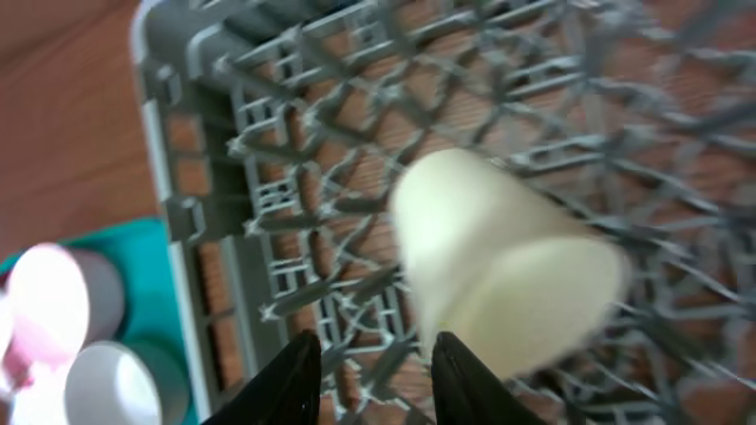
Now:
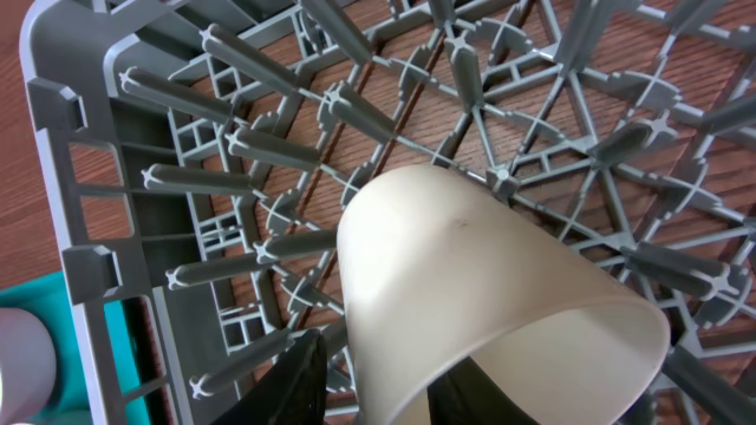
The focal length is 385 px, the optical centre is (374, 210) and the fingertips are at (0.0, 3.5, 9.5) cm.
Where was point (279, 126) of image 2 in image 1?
[334, 109]
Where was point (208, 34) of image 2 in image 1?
[297, 30]
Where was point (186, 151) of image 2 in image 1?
[249, 125]
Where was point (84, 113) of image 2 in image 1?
[178, 90]
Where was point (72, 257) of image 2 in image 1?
[171, 205]
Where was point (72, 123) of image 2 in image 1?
[168, 98]
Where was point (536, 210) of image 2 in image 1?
[548, 193]
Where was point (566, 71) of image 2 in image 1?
[583, 78]
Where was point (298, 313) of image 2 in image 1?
[340, 267]
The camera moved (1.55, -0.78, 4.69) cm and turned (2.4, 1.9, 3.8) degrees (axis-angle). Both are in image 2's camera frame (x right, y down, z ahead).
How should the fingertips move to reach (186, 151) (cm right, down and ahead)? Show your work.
In image 1: (249, 125)
Lens distortion: small
With the camera's turn undone = (249, 125) rotated by (-2.4, -1.9, -3.8) degrees = (231, 150)
Shift in x = 231 - 186 = 45 px
Pixels from centre = 231 - 374 = -143 px
Depth = (focal length * move right - pixels from centre * move ahead) / shift = (385 * 1.55 - (-143) * 4.69) / 45 = (596.75 - (-670.67)) / 45 = 1267.42 / 45 = 28.2 cm
Right of the camera ≈ -13.9 cm
Down from the camera ≈ -4.4 cm
From the fingertips = (right, down, depth) - fingertips = (-13.9, -4.4, 28.2) - (0.0, 3.5, 9.5) = (-13.9, -7.9, 18.7) cm
Would closing now pinch that exact spot? no
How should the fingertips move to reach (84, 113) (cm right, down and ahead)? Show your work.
In image 1: (178, 90)
Lens distortion: small
With the camera's turn undone = (178, 90) rotated by (-2.4, -1.9, -3.8) degrees = (157, 119)
Shift in x = 157 - 84 = 73 px
Pixels from centre = 157 - 374 = -217 px
Depth = (focal length * move right - pixels from centre * move ahead) / shift = (385 * 1.55 - (-217) * 4.69) / 73 = (596.75 - (-1017.73)) / 73 = 1614.48 / 73 = 22.1 cm
Right of the camera ≈ -16.9 cm
Down from the camera ≈ -5.7 cm
From the fingertips = (right, down, depth) - fingertips = (-16.9, -5.7, 22.1) - (0.0, 3.5, 9.5) = (-16.9, -9.2, 12.6) cm
Would closing now pinch that exact spot? no
